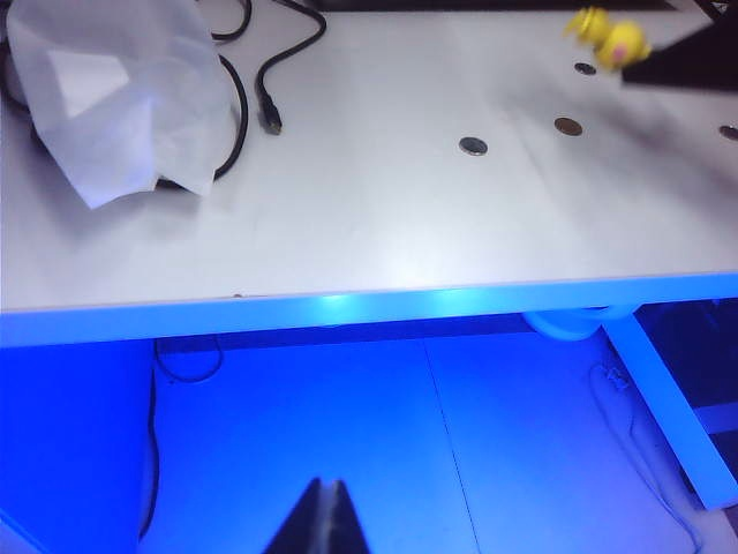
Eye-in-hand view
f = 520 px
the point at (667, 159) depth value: 37 cm
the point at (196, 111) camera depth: 28 cm
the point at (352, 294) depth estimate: 25 cm
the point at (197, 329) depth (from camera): 24 cm
